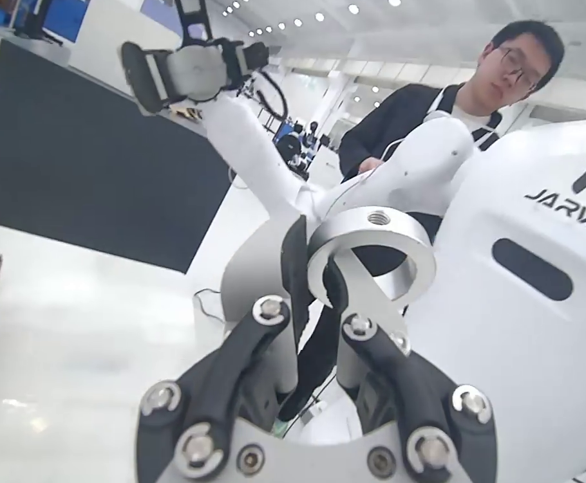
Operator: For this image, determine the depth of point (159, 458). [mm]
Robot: 62 millimetres.
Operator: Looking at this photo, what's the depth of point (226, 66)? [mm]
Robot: 321 millimetres.
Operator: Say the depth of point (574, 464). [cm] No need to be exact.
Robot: 21 centimetres.
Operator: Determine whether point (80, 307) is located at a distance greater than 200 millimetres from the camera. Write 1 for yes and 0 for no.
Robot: 1
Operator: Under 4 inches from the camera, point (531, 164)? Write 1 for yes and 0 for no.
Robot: 0
